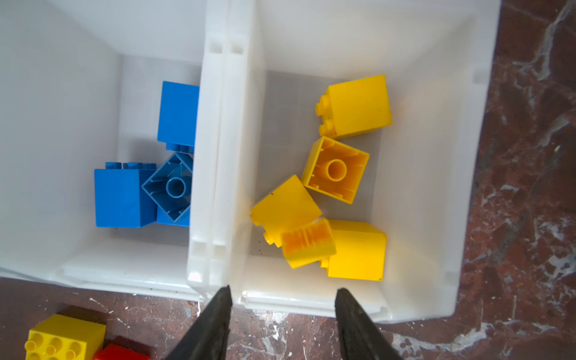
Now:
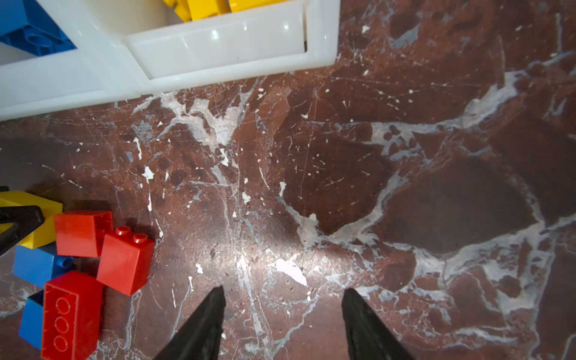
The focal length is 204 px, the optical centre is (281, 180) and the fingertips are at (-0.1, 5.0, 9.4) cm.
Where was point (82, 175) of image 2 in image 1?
[132, 317]
